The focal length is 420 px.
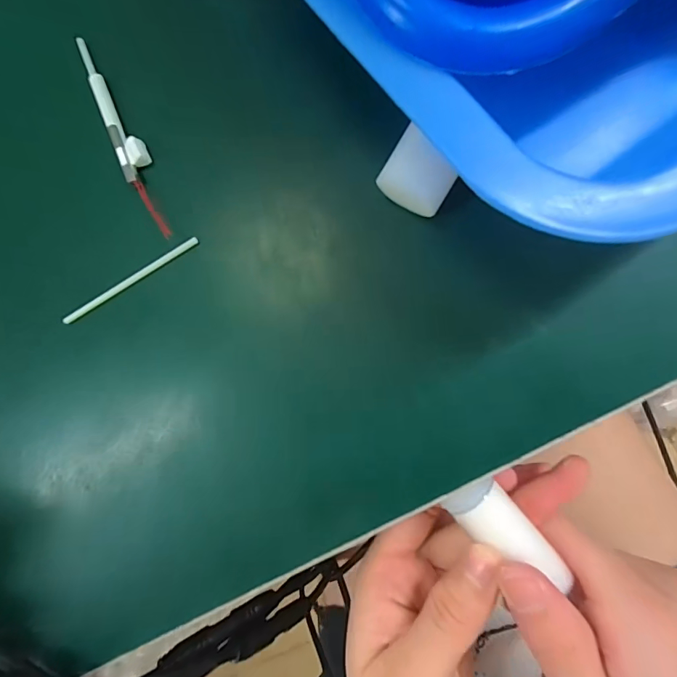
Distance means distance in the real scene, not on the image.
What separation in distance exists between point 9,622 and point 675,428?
97.4cm

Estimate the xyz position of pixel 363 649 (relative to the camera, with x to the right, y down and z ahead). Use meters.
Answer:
(0.009, 0.117, 0.159)

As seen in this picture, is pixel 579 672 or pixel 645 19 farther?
pixel 579 672

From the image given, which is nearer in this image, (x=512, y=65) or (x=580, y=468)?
(x=512, y=65)

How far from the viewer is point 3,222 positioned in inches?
12.51

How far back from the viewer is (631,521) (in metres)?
0.266

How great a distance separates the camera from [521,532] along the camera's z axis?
149 millimetres

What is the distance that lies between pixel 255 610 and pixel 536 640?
0.136 meters

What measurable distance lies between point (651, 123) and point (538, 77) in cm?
3.7

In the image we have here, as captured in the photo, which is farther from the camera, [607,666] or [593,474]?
[593,474]

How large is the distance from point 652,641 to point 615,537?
156mm

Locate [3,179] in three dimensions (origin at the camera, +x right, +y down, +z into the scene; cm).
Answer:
(-25.0, -11.8, 31.6)

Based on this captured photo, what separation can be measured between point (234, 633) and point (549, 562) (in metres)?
0.147

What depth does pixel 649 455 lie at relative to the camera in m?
0.292

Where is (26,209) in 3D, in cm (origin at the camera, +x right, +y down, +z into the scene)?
(-24.2, -10.0, 32.8)

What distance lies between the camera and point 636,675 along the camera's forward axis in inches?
4.98

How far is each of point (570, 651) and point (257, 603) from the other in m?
0.145

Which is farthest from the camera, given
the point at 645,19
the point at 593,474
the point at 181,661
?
the point at 593,474

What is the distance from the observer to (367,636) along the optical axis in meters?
0.160

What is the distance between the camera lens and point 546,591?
133mm

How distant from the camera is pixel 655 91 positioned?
0.116 m

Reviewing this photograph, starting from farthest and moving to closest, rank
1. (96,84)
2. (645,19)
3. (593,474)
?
1. (593,474)
2. (96,84)
3. (645,19)

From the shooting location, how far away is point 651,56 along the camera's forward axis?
0.371 feet
